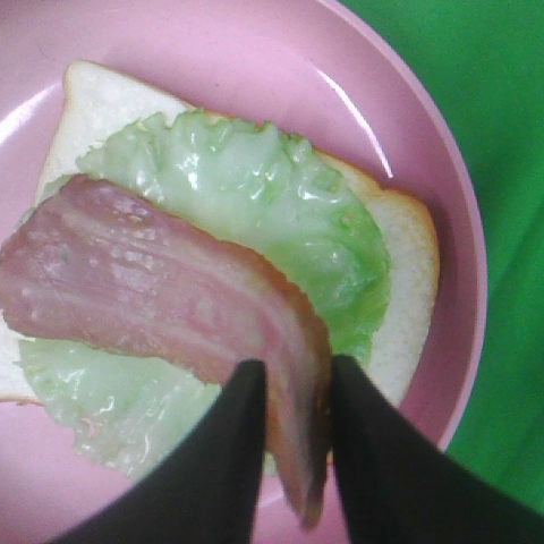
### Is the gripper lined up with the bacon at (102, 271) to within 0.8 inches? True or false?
False

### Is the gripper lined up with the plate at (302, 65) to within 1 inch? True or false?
False

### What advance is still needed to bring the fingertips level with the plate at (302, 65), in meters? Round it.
0.09 meters

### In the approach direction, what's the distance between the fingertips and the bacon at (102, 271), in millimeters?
26 millimeters

